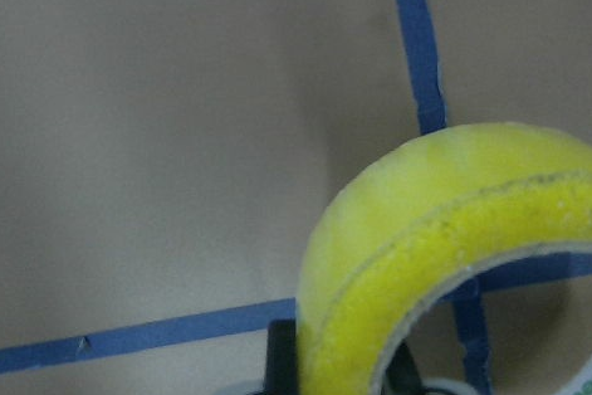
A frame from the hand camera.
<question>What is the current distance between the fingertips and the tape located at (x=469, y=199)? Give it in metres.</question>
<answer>0.067 m</answer>
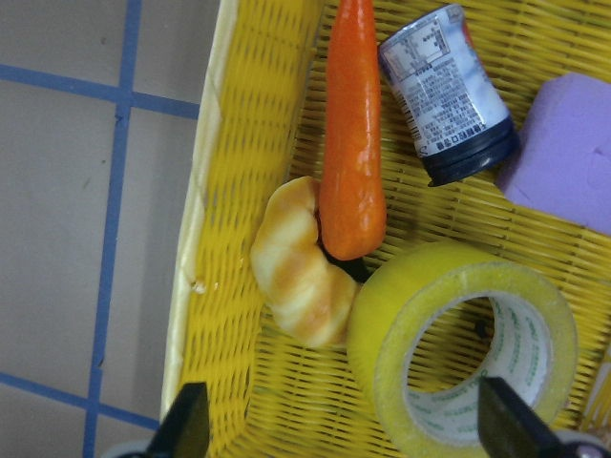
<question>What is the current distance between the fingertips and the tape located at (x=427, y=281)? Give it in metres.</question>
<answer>0.073 m</answer>
